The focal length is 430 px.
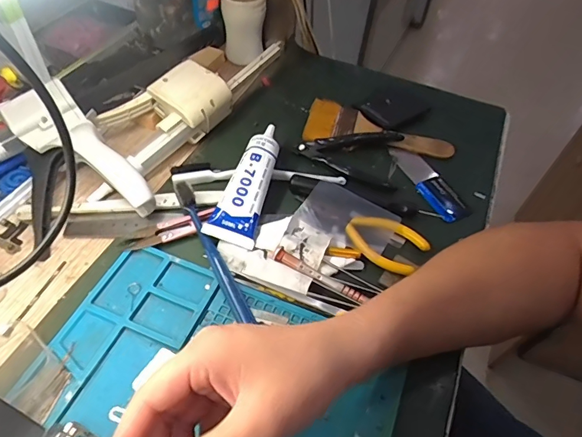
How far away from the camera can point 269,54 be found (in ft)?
1.592

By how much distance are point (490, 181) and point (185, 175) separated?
1.035ft

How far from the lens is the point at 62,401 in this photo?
28.9cm

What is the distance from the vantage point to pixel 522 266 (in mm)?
307

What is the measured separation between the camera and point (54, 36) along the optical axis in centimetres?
54.4

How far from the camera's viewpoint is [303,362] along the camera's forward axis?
226 mm

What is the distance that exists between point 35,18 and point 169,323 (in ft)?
1.886

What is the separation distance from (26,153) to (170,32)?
244 millimetres

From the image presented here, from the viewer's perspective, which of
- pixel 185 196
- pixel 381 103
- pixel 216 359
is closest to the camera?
pixel 216 359

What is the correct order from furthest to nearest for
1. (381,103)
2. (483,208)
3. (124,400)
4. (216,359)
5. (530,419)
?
(530,419) → (381,103) → (483,208) → (124,400) → (216,359)

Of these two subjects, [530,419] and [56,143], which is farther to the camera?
[530,419]

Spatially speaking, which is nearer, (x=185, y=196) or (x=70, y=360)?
(x=70, y=360)

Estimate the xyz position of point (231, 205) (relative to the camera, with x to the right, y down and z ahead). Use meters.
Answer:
(-0.052, -0.011, 0.379)

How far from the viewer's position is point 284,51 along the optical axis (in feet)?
1.879

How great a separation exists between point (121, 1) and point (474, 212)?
0.555 metres

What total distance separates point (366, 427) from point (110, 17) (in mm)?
629

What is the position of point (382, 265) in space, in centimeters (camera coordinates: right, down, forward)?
(8.0, 4.1, 37.2)

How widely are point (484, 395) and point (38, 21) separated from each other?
83.6cm

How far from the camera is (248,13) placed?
510 mm

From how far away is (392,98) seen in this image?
524mm

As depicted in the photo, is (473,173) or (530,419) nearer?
(473,173)

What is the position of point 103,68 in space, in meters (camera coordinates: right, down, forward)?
(-0.220, -0.176, 0.503)

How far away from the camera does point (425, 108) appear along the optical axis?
0.503 metres
